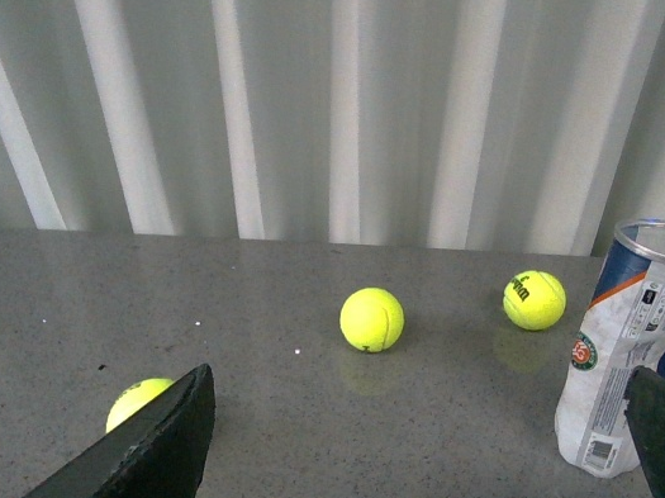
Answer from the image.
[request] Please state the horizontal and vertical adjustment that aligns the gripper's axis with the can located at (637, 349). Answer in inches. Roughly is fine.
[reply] The gripper should go 7 inches right and 6 inches down.
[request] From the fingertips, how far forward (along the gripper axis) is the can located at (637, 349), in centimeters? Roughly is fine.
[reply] About 20 centimeters.
